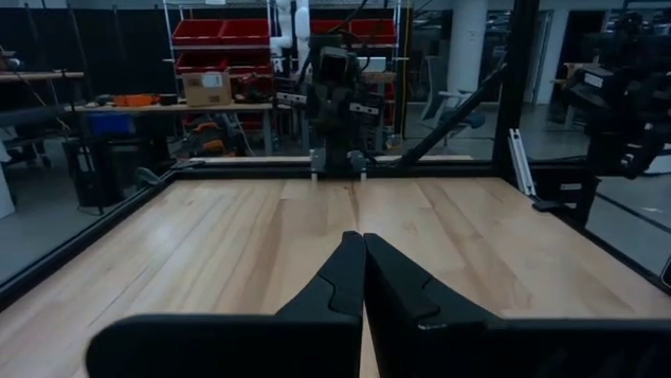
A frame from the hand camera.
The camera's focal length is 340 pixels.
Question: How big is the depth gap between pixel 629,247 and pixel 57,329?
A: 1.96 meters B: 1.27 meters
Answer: A: 1.96 meters

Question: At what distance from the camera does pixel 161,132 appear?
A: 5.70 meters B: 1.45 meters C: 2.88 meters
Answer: C: 2.88 meters

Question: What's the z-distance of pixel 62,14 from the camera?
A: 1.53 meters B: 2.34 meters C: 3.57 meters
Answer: C: 3.57 meters

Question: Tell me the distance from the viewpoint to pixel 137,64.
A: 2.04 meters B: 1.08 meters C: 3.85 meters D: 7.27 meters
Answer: C: 3.85 meters

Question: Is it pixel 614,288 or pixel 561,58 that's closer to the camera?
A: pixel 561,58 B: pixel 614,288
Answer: B: pixel 614,288

